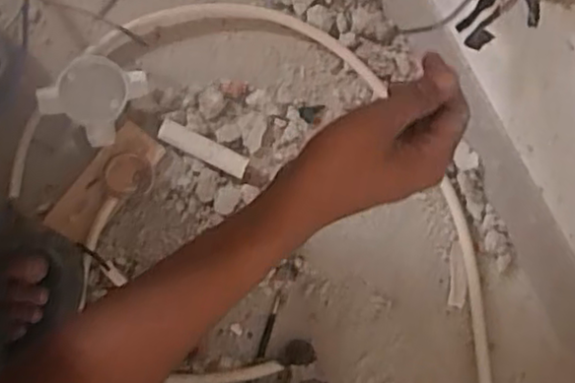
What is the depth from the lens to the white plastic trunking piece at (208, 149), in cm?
63.6
